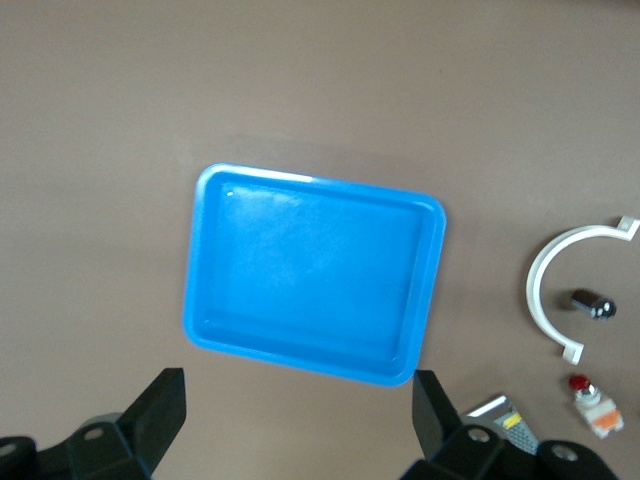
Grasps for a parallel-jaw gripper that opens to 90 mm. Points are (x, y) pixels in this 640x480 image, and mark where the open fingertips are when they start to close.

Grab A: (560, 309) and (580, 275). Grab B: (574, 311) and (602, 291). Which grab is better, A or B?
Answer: B

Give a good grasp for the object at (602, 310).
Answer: [[578, 319], [600, 285]]

